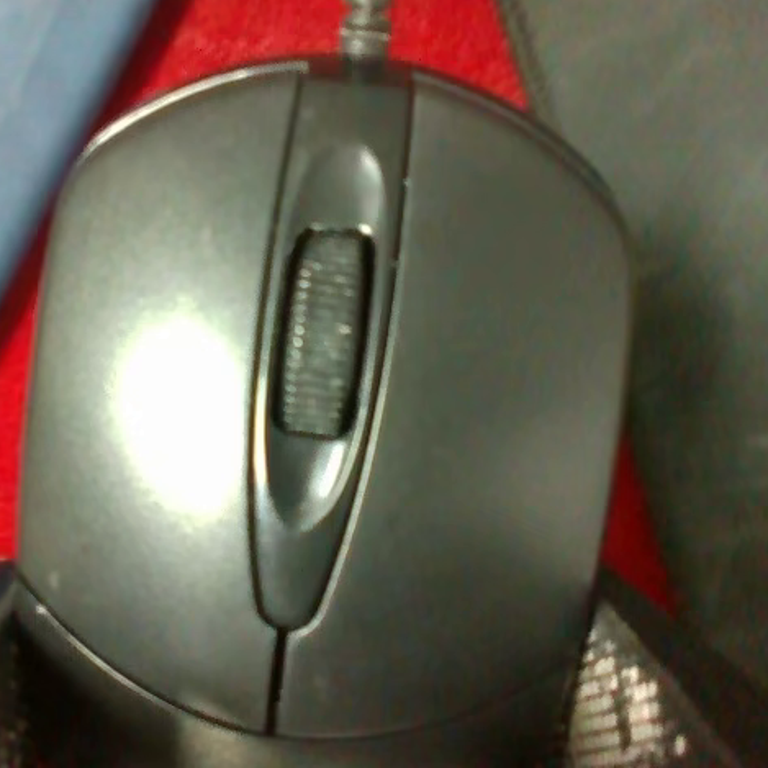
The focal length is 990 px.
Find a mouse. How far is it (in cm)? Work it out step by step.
Location: (336, 316)
Endpoints: (32, 391), (616, 444)
Size in pixels = sqrt((616 - 32)**2 + (444 - 391)**2) = 586 px
Physical size ~ 5.9 cm
Distance = focal length * physical size / size in pixels = 990 * 5.9 / 586 = 10.0 cm
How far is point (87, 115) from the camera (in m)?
0.211
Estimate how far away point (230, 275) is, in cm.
9.5
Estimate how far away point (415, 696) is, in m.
0.098
